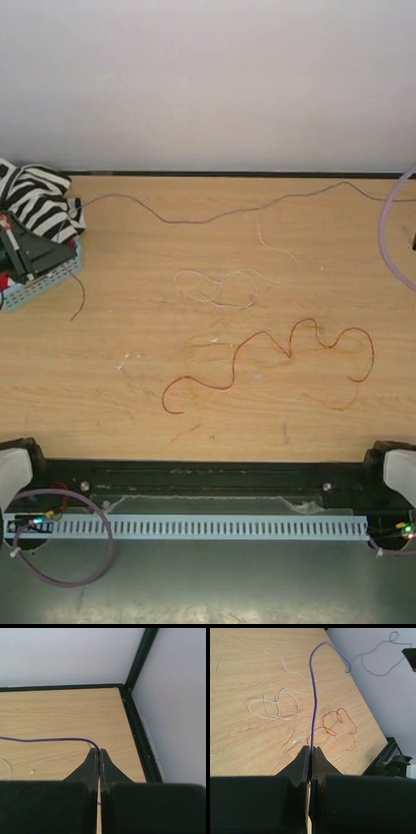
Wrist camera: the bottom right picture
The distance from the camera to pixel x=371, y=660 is 34.1 inches.
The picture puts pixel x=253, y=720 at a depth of 18.5 inches.
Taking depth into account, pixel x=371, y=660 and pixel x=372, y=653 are 1.4 inches apart.
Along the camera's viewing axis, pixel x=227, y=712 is 17.0 inches out.
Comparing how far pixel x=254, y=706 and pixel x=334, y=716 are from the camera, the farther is pixel x=334, y=716.
